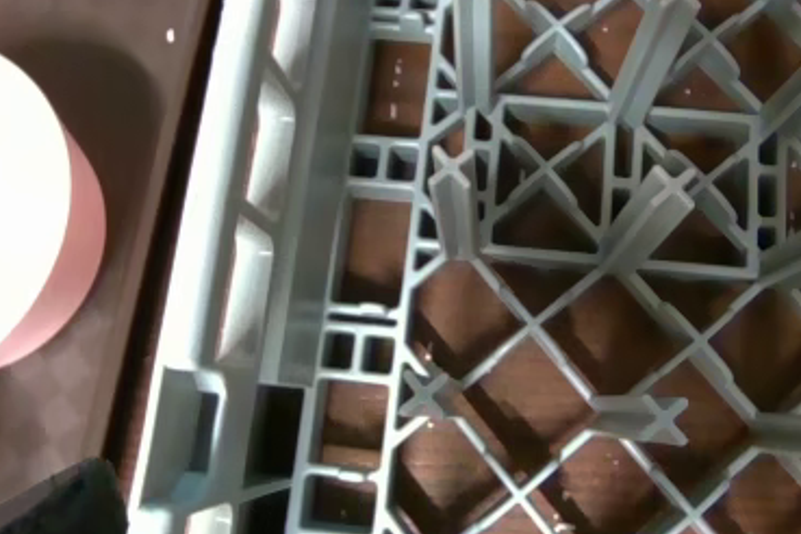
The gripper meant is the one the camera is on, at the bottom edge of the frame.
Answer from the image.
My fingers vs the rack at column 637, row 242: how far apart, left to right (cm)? 5.0 centimetres to the right
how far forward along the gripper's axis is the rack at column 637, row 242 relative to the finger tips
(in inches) 4.4 inches
